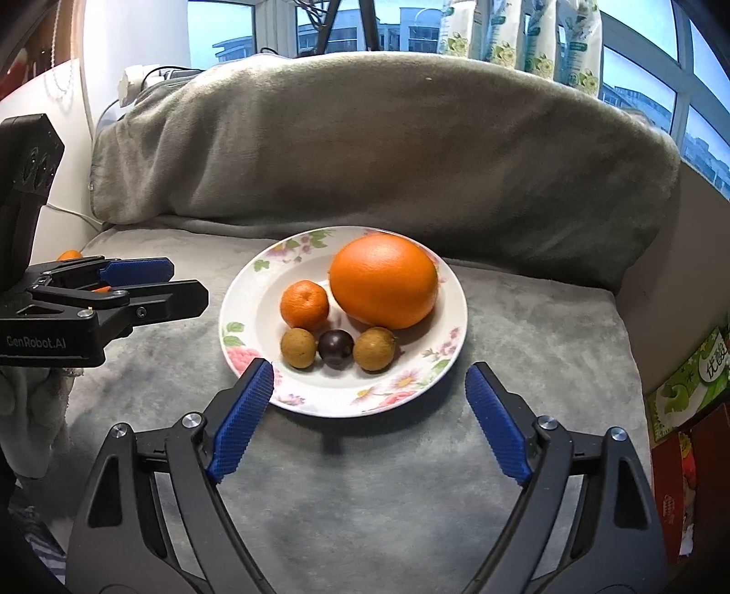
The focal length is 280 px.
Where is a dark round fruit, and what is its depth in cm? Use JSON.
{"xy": [336, 347], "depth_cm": 17.9}
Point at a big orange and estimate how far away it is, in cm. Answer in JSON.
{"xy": [383, 281], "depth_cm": 17.3}
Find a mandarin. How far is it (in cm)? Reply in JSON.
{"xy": [305, 305], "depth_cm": 19.1}
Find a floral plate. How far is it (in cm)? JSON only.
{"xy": [247, 292], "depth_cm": 21.0}
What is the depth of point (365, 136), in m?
0.21
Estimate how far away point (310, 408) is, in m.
0.14
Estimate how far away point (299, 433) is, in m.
0.15
